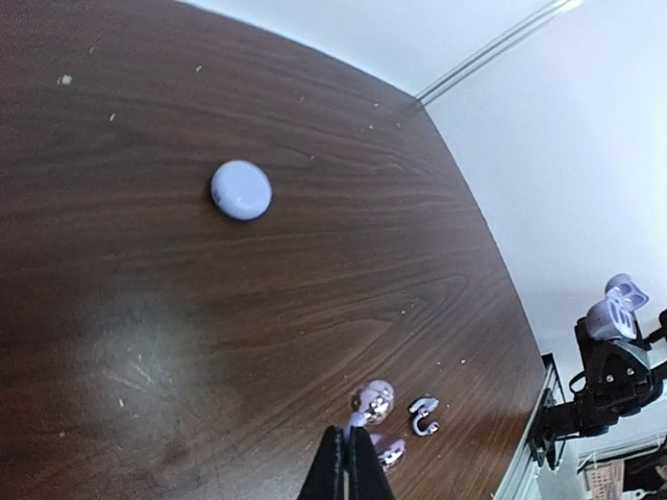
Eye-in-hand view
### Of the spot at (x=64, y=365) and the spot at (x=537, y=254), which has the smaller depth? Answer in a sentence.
Pretty sure it's the spot at (x=64, y=365).

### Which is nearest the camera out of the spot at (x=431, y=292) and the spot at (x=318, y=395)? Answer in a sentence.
The spot at (x=318, y=395) sits closer.

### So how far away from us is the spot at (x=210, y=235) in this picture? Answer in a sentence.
The depth is 239 millimetres.

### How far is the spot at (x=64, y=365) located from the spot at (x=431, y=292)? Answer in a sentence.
That's roughly 387 millimetres.

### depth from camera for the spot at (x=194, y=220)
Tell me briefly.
235 millimetres from the camera.

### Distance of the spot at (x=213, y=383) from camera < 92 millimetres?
no

